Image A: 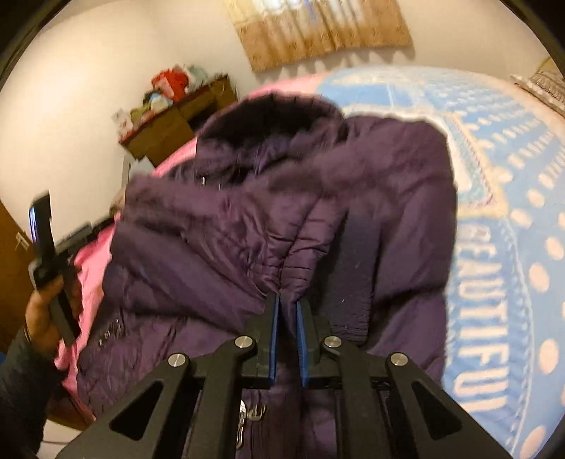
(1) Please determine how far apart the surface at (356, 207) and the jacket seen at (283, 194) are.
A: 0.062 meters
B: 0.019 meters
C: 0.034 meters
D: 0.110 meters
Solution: A
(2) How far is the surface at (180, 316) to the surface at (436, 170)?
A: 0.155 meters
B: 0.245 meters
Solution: B
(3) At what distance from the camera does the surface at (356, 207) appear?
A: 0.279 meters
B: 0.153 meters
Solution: B
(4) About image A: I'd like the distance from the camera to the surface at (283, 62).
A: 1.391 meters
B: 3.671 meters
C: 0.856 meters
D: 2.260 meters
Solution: A
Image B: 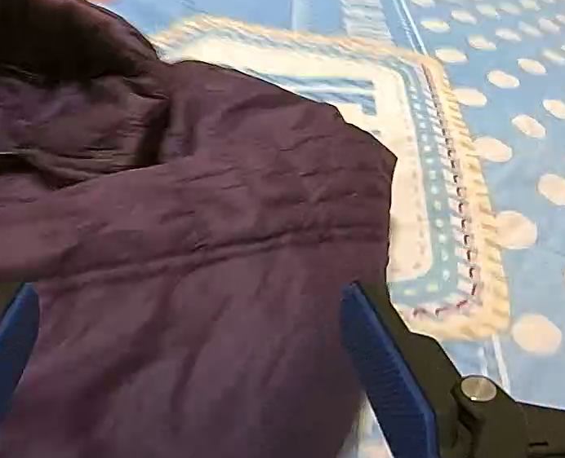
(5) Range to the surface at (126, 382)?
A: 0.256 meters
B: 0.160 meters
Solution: B
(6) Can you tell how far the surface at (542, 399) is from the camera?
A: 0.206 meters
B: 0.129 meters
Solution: A
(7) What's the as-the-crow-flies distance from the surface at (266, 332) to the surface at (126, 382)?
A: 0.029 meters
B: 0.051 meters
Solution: B
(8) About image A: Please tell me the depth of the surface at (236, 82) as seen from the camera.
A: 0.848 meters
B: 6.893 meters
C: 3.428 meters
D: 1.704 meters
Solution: D
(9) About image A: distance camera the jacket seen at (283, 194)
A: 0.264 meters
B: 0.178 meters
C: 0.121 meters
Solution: B
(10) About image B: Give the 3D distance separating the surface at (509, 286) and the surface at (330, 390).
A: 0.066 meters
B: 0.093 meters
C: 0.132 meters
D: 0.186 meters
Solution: C
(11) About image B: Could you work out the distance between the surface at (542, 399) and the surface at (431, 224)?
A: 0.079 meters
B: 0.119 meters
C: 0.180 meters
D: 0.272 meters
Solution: B
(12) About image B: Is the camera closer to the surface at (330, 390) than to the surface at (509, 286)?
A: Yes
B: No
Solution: A
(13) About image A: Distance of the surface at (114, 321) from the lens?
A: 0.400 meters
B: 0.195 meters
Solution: B
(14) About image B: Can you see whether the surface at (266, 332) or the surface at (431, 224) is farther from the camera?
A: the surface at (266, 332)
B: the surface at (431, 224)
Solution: B
